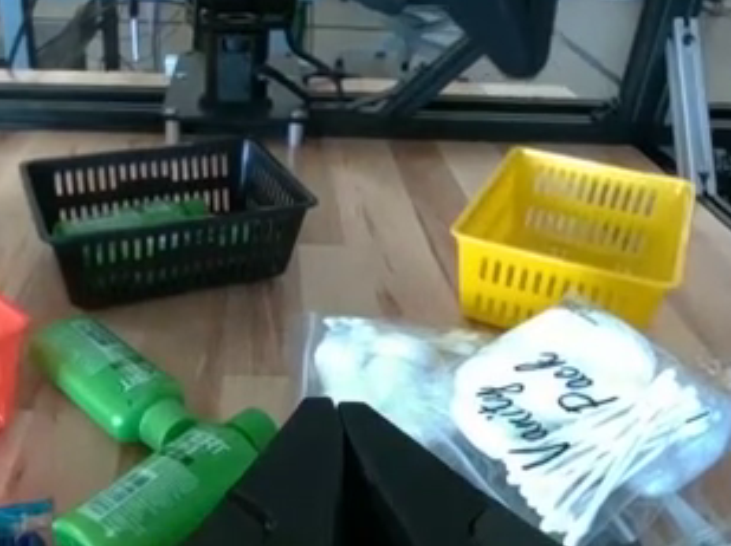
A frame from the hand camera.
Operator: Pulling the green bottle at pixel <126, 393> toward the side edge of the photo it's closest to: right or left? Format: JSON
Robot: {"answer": "left"}
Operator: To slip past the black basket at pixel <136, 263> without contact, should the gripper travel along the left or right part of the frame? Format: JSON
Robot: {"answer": "right"}
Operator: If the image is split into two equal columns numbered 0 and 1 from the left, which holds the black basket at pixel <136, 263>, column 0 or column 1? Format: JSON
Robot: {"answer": "column 0"}
